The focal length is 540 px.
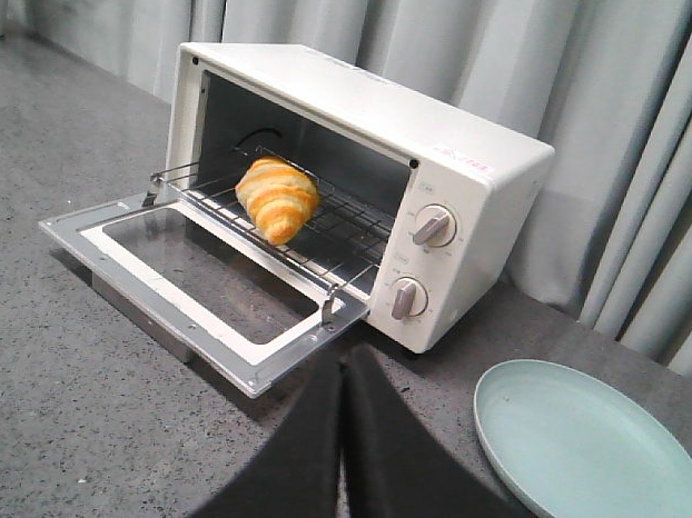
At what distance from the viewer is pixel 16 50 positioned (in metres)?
1.037

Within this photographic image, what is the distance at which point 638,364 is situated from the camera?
64.0 centimetres

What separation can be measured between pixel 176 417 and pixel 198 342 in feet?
0.189

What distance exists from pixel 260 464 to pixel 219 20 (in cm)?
92.5

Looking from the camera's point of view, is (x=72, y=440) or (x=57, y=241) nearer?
(x=72, y=440)

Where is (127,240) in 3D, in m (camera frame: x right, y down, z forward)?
(-0.217, -0.018, 0.544)

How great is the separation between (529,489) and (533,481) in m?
0.011

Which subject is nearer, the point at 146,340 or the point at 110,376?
the point at 110,376

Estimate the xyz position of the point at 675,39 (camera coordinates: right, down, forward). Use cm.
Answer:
(34.7, -23.1, 57.0)

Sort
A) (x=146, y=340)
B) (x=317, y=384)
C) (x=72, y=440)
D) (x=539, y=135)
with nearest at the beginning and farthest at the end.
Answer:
(x=317, y=384)
(x=72, y=440)
(x=146, y=340)
(x=539, y=135)

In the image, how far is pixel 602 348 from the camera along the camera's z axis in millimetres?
650

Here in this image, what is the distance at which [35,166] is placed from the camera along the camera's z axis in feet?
2.219

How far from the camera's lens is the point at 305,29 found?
809mm

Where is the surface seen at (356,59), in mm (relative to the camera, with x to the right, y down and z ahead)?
(16, -294, 797)

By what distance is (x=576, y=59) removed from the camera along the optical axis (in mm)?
649

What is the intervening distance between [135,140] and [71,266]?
344 millimetres

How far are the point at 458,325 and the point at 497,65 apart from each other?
31.7 cm

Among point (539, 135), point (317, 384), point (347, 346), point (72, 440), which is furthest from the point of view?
point (539, 135)

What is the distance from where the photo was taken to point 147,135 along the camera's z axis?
0.848 metres

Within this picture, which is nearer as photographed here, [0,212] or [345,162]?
[0,212]

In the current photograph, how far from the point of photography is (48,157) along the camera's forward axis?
70.4cm

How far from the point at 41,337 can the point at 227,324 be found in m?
0.150

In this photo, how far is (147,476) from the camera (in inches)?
14.38
